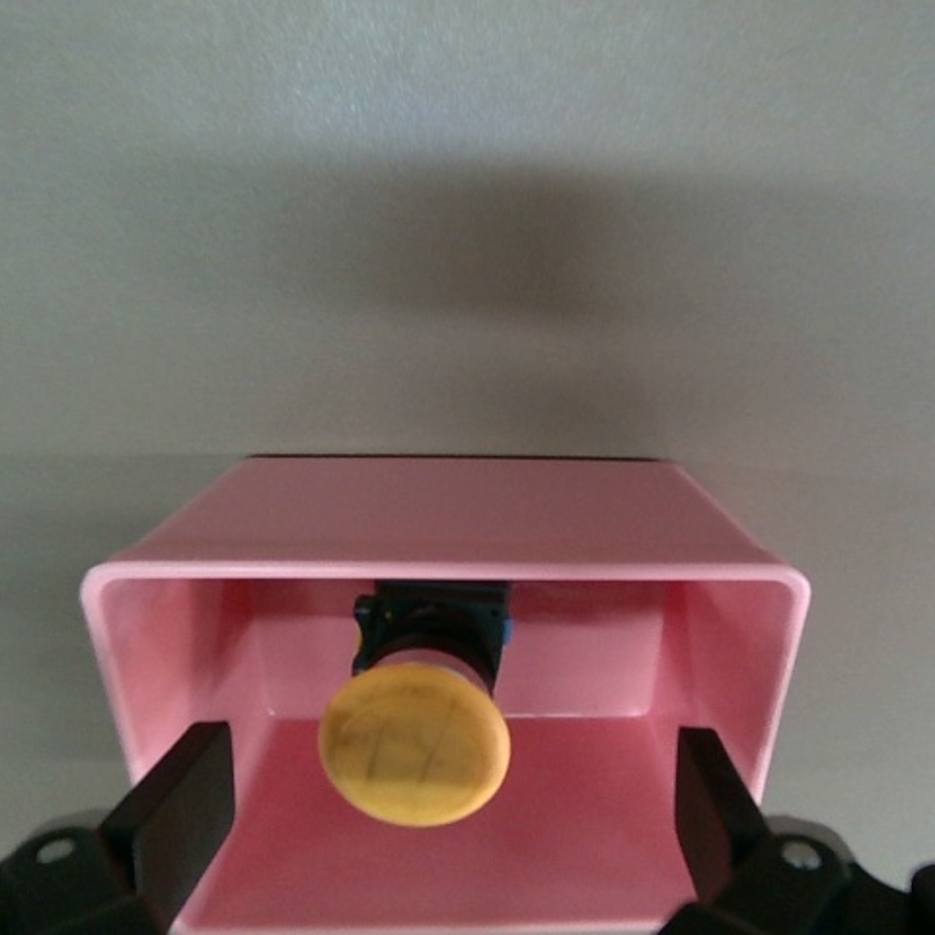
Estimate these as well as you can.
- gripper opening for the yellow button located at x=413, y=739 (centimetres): 3.7
